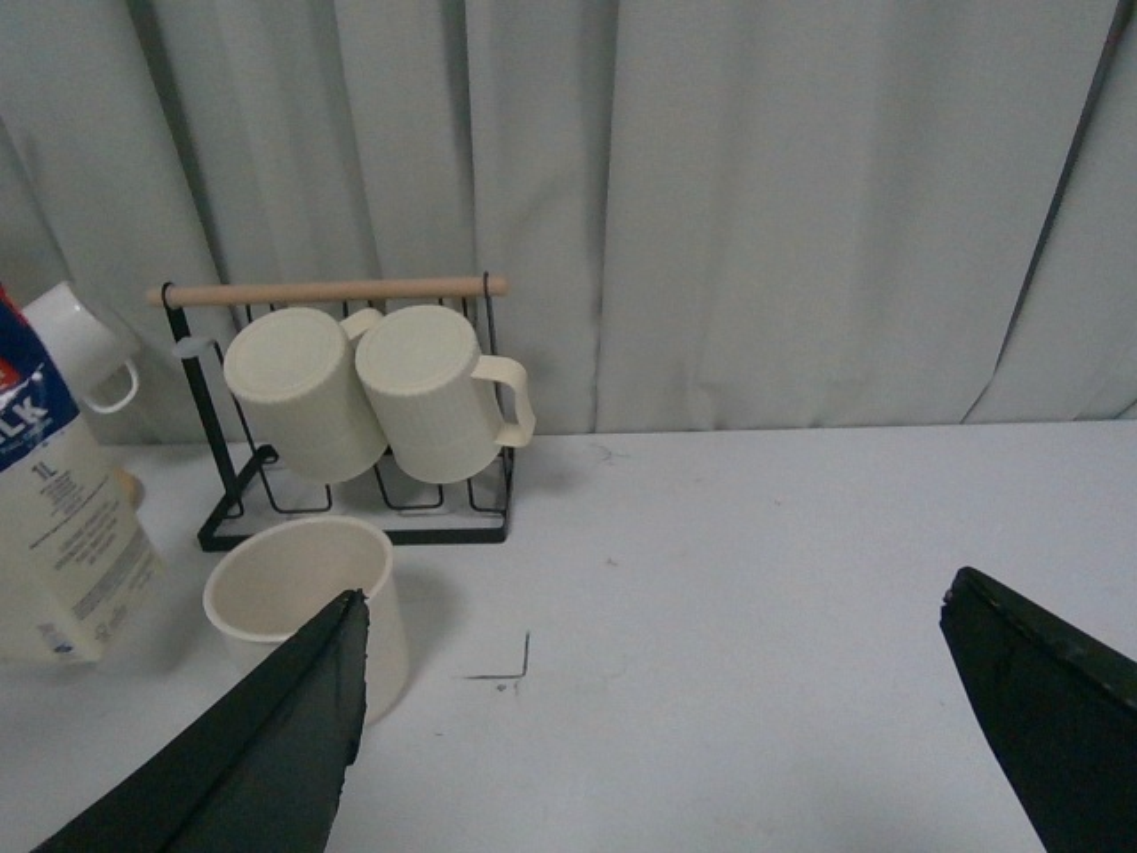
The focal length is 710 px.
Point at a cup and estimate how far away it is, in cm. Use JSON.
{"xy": [429, 377], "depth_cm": 41.9}
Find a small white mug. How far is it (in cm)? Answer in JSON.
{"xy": [290, 374], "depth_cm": 42.0}
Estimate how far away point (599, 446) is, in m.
0.63
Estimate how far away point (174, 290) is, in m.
0.48
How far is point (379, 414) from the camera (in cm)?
44.2
